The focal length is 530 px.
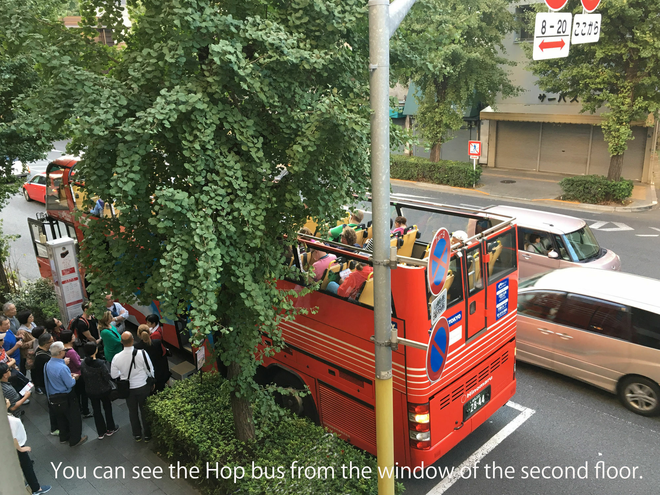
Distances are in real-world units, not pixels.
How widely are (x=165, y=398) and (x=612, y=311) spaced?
6.60m

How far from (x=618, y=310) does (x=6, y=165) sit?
1137cm

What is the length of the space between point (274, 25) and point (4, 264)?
48.5 ft

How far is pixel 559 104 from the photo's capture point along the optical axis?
24.2 metres

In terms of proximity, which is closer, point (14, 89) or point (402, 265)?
point (402, 265)

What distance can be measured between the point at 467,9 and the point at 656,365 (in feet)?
58.0

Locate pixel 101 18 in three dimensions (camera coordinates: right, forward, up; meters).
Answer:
(-2.14, 4.95, 2.14)

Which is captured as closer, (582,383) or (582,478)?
(582,478)

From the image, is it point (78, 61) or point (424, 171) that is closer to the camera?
point (78, 61)

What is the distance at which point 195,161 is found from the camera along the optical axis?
4.41 metres

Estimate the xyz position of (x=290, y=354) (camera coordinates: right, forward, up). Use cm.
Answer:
(-55, 736, -149)

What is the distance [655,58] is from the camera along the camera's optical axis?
56.3 ft

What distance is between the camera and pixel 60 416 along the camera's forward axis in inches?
295

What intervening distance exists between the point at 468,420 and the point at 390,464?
2228 mm

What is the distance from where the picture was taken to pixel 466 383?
662 cm

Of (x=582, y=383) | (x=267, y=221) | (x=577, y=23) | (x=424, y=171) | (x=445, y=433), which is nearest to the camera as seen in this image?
(x=267, y=221)

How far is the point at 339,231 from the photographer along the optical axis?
30.7 feet

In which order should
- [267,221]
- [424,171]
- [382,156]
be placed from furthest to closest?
[424,171] → [267,221] → [382,156]

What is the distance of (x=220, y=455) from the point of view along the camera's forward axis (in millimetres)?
6141

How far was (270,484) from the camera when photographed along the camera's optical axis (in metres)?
5.64

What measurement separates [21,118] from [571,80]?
65.1ft

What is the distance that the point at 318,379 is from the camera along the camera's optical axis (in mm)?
7102

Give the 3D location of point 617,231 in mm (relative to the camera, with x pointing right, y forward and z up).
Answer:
(9117, 16734, 507)
